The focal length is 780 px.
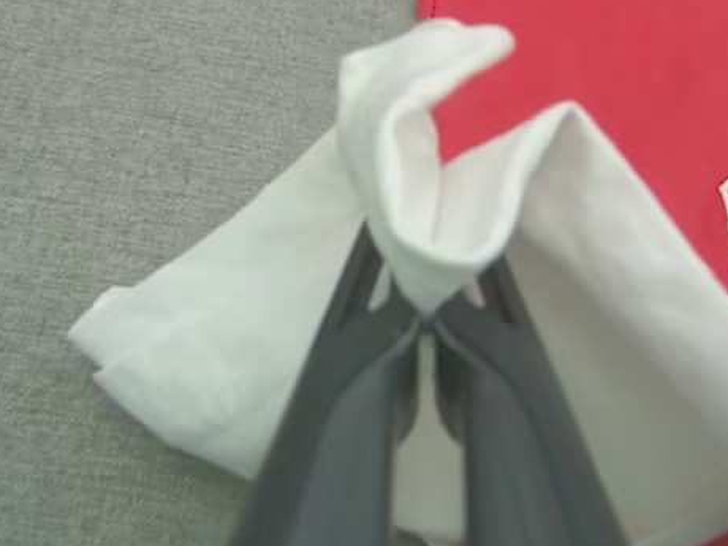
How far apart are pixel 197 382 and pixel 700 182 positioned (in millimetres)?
150

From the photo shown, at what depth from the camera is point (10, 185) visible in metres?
0.179

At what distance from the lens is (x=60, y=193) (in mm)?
181

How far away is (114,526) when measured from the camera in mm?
153

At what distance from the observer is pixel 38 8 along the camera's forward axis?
0.677 feet

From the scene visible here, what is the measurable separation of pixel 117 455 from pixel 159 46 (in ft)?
0.356

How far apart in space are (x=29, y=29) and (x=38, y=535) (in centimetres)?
12.8

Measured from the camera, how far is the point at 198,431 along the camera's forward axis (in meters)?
0.152

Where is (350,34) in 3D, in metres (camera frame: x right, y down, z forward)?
(-0.004, -0.071, 0.222)

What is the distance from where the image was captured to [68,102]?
19.3cm

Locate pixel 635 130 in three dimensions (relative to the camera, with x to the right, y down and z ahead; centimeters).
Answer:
(8.0, -4.2, 22.1)

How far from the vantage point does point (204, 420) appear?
14.9 centimetres

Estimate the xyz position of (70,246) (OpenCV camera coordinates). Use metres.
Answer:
(-0.065, -0.006, 0.175)

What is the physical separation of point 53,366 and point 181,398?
3.2cm

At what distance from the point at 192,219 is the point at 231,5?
0.246 ft

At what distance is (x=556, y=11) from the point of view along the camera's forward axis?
0.244 m

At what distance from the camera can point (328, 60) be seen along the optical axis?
0.215 m

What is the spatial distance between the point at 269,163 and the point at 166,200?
1.06 inches
